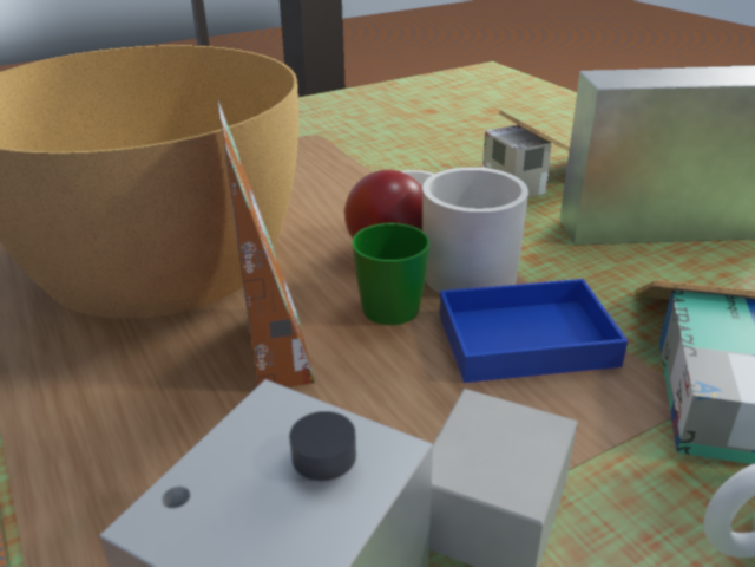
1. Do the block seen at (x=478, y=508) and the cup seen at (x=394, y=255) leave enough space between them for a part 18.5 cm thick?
no
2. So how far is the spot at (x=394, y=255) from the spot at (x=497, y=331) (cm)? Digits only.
8.9
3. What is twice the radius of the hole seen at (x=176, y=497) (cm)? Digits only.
1.0
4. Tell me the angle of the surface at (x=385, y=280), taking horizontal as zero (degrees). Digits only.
85
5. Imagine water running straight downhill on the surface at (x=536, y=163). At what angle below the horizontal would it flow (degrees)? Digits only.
90
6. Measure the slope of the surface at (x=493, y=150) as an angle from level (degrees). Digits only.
90
